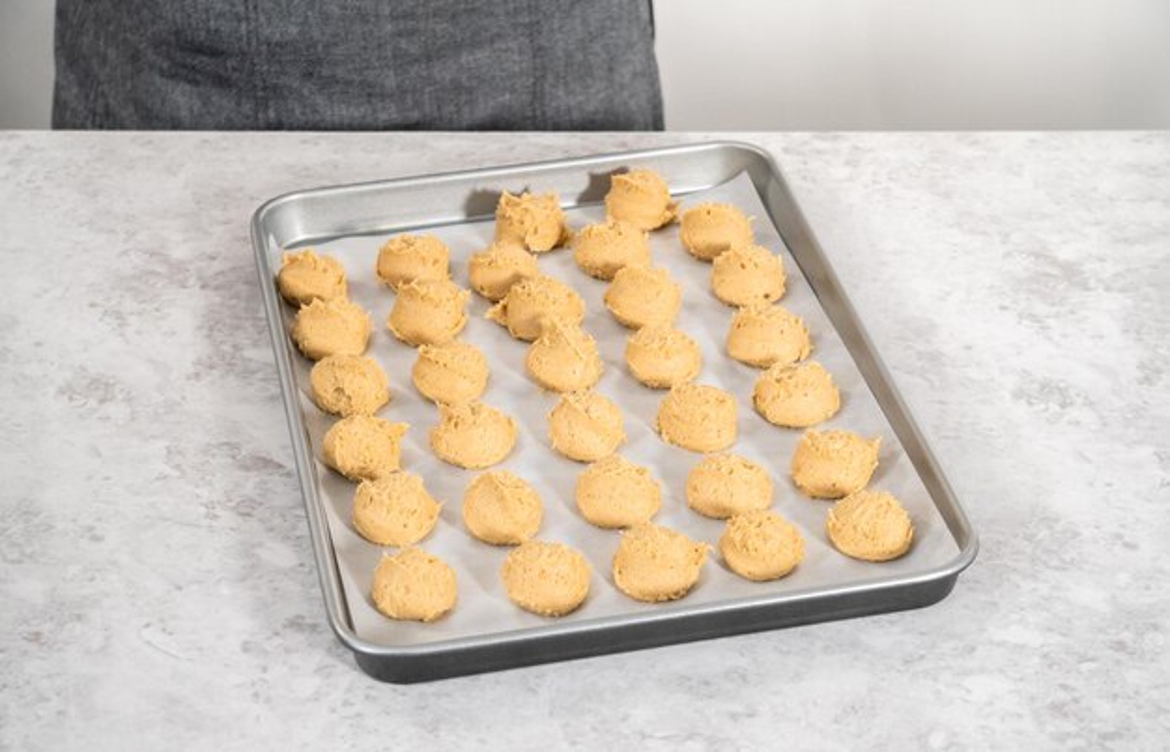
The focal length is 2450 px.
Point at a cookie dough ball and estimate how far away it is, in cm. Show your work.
Pixel: (656, 564)
Edges: (613, 565), (705, 560)
Apparent size = sqrt((705 - 613)^2 + (565 - 560)^2) = 92 px
Actual size ≈ 4.8 cm
Depth = focal length * actual size / apparent size = 2450 * 4.8 / 92 = 127.8 cm
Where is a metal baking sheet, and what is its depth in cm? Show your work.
Pixel: (557, 476)
Edges: (277, 341), (961, 515)
Apparent size = sqrt((961 - 277)^2 + (515 - 341)^2) = 706 px
Actual size ≈ 39.4 cm
Depth = focal length * actual size / apparent size = 2450 * 39.4 / 706 = 136.7 cm
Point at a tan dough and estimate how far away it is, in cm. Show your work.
Pixel: (537, 305)
Edges: (488, 317), (580, 298)
Apparent size = sqrt((580 - 488)^2 + (317 - 298)^2) = 94 px
Actual size ≈ 5.6 cm
Depth = focal length * actual size / apparent size = 2450 * 5.6 / 94 = 146.0 cm
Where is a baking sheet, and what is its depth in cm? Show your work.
Pixel: (642, 440)
Edges: (311, 440), (894, 440)
Apparent size = 894 - 311 = 583 px
Actual size ≈ 32.6 cm
Depth = focal length * actual size / apparent size = 2450 * 32.6 / 583 = 137.0 cm
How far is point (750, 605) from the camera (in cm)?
124.3
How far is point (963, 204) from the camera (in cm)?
160.6
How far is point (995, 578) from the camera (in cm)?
130.9
